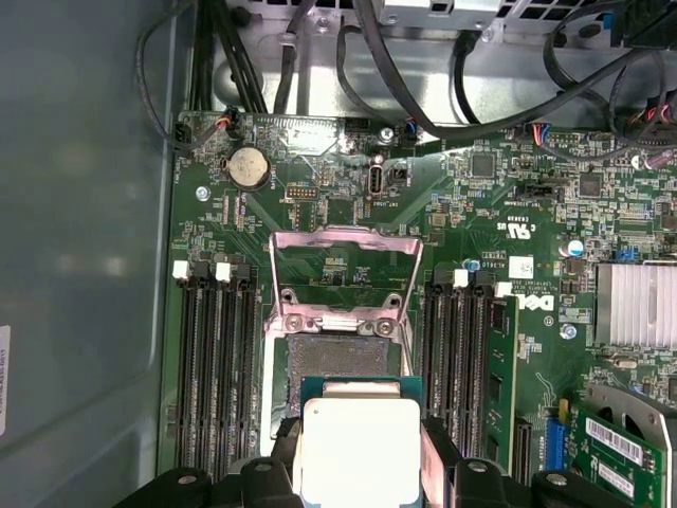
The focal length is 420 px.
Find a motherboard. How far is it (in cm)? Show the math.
Location: (513, 269)
Endpoints: (167, 293), (669, 313)
Apparent size = sqrt((669 - 167)**2 + (313 - 293)**2) = 502 px
Physical size ~ 25.5 cm
Distance from the camera = focal length * physical size / apparent size = 420 * 25.5 / 502 = 21.3 cm
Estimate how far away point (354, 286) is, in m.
0.221
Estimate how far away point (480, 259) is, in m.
0.223
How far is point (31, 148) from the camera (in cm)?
11.7
